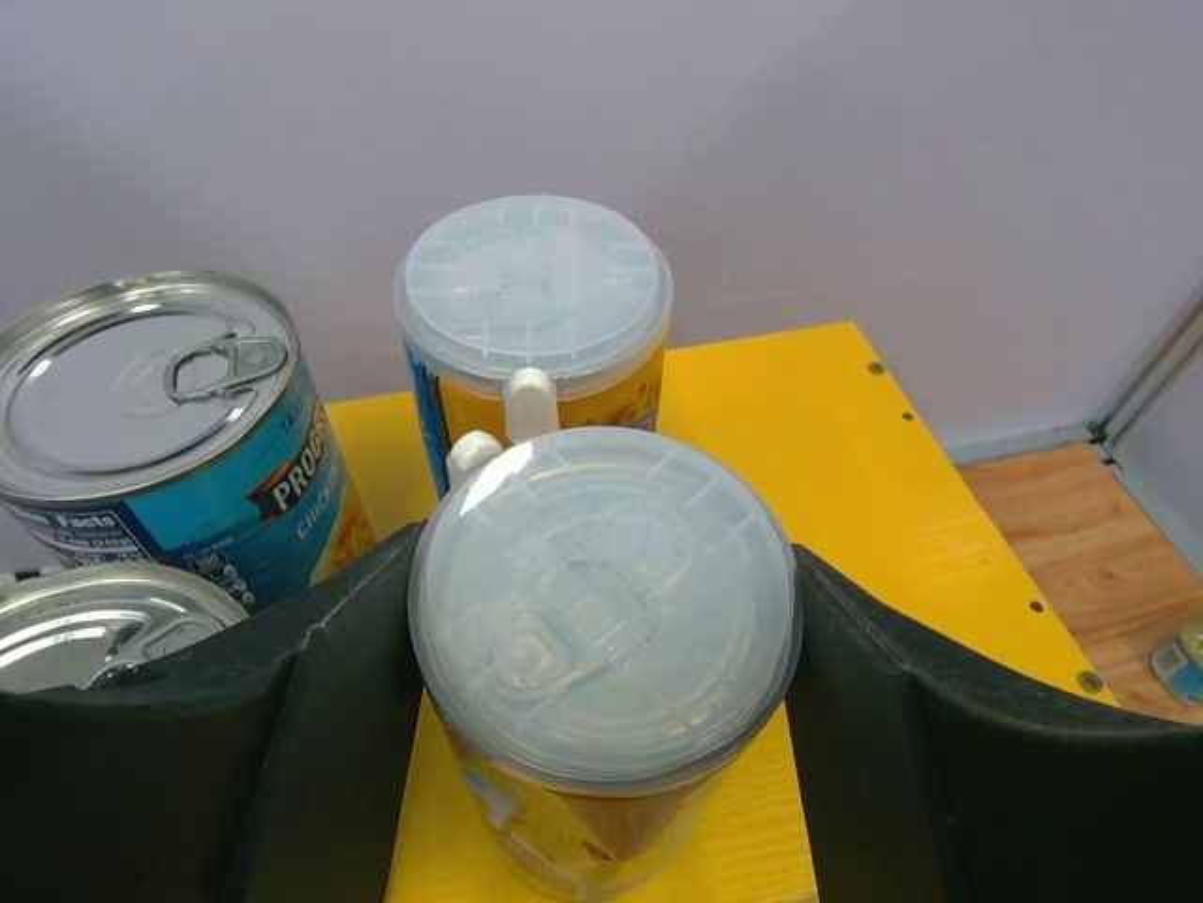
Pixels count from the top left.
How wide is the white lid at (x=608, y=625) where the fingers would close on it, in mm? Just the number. 61
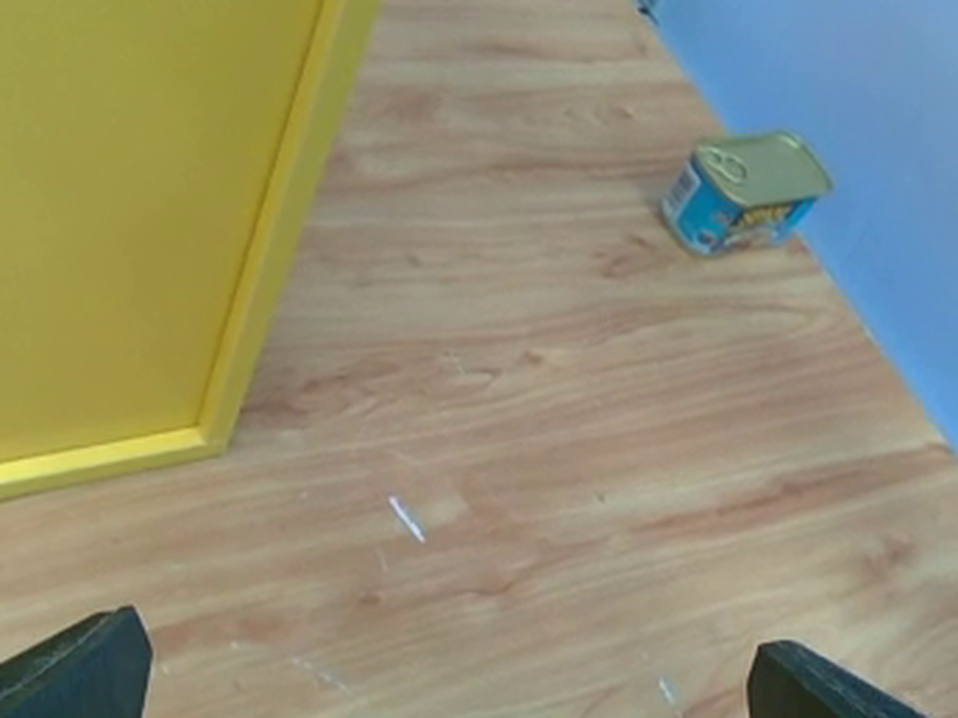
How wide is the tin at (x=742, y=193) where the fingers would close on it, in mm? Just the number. 67
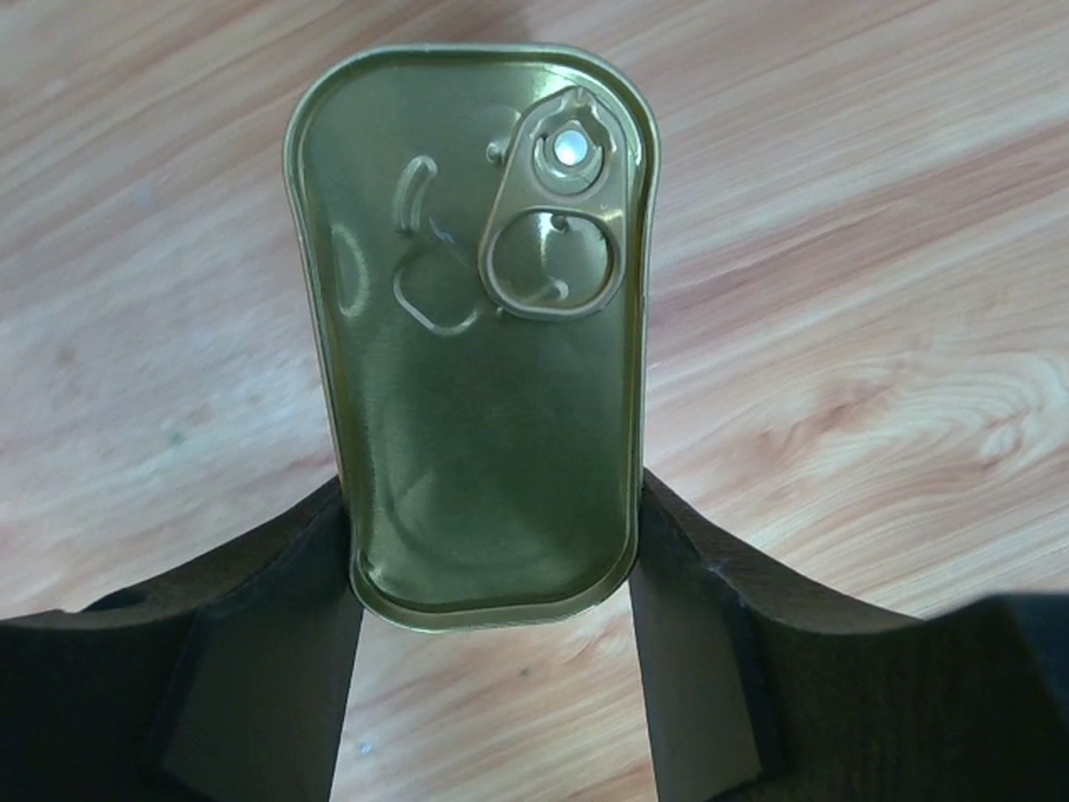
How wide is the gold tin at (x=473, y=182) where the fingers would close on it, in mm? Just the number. 54
